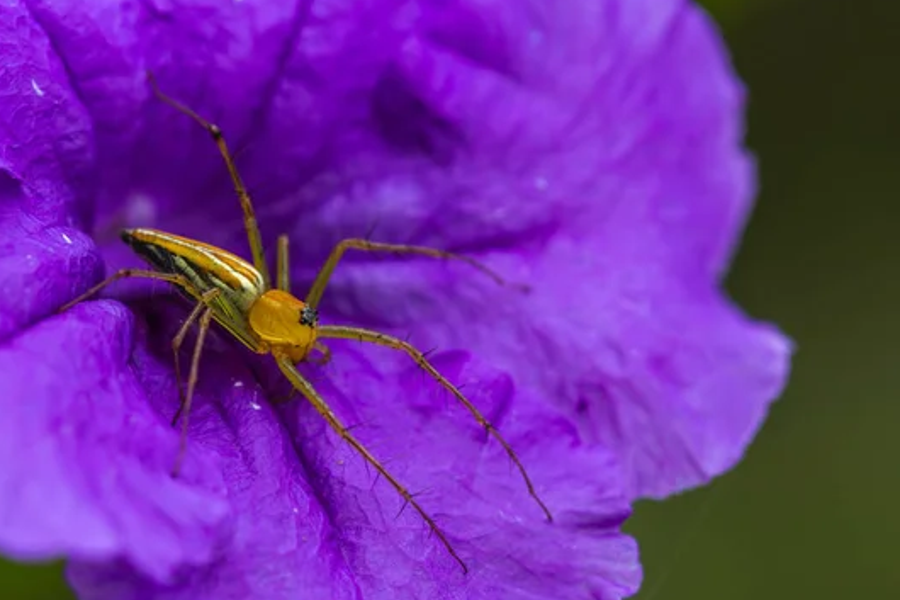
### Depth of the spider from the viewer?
8.3 cm.

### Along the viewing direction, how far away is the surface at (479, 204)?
8.9 cm.

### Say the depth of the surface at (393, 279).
8.9 cm.

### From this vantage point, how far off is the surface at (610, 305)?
8.8 cm.

